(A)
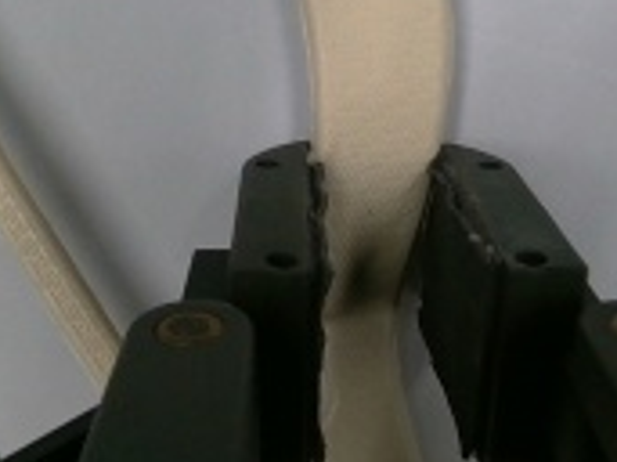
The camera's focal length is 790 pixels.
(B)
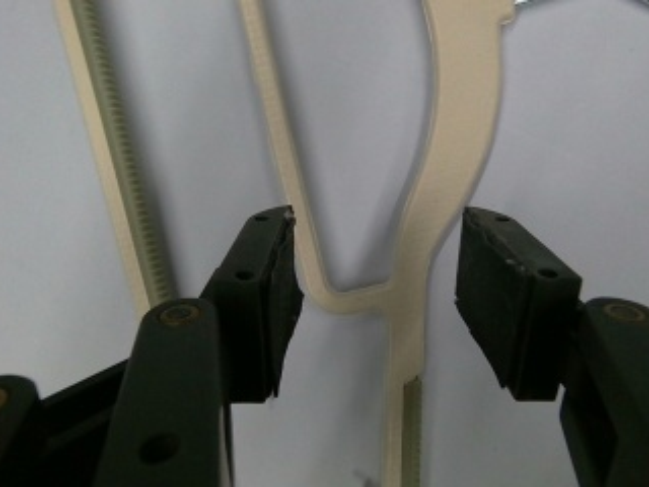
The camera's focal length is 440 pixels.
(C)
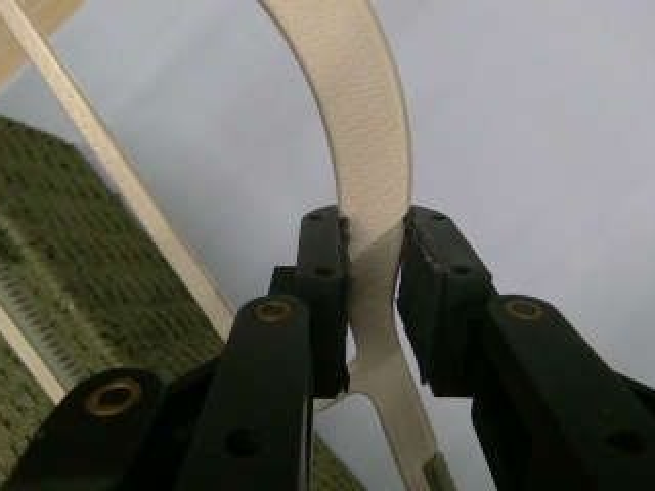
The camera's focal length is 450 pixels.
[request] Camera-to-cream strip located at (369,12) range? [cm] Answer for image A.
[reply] Approximately 8.8 cm.
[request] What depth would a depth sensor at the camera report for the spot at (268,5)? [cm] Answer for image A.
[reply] Its depth is about 10.2 cm.
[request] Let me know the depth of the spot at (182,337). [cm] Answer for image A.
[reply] 6.9 cm or so.
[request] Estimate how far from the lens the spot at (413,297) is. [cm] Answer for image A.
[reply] Roughly 9.8 cm.
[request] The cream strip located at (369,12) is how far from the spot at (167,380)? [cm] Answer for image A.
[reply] ~4.8 cm
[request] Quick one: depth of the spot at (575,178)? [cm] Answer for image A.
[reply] Maybe 10.4 cm.
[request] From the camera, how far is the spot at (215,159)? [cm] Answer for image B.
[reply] That's 14.5 cm.
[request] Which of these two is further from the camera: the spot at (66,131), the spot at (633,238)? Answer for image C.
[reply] It's the spot at (66,131).
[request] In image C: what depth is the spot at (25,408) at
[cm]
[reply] Roughly 30.4 cm from the viewpoint.
